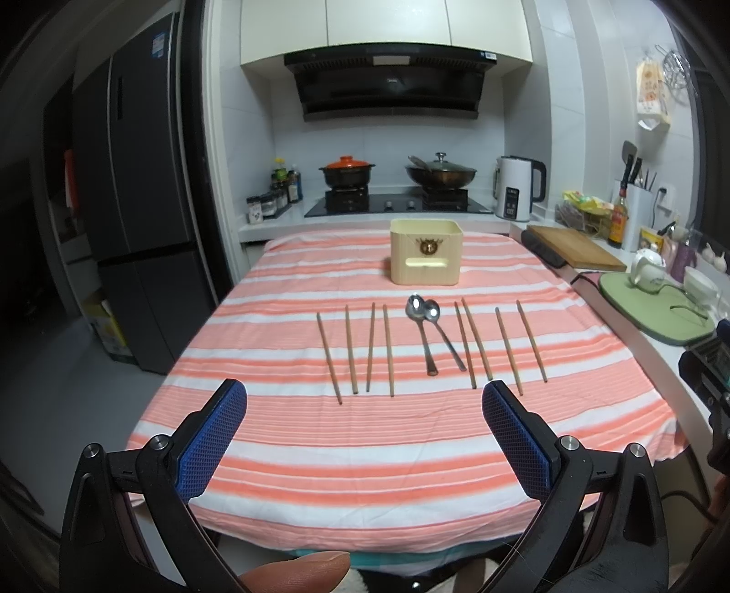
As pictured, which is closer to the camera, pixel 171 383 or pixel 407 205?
pixel 171 383

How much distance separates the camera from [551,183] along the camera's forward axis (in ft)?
2.948

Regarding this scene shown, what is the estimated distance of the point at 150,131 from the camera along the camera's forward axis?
716 millimetres

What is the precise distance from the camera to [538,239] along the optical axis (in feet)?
2.376

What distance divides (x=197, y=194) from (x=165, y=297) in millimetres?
549

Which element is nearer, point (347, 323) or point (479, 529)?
point (479, 529)

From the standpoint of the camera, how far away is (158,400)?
353 millimetres

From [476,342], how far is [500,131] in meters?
1.387

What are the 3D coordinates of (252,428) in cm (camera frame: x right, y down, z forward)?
(-14.5, 16.8, 32.6)

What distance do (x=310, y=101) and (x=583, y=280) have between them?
1.324 meters

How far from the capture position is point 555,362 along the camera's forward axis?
38.4 cm

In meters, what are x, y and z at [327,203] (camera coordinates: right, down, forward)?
(-0.151, -0.424, 1.160)

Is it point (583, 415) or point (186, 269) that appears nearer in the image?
point (583, 415)

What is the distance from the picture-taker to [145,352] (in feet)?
4.274

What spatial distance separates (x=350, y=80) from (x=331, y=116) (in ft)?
0.768

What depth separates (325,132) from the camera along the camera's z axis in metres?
1.299

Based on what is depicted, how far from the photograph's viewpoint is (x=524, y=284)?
60.6cm

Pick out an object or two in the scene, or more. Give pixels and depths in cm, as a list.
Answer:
- fridge (137,205): 87.8 cm
- striped tablecloth (365,447): 30.0 cm
- cream utensil box (426,257): 60.5 cm
- wooden cutting board (577,248): 61.3 cm
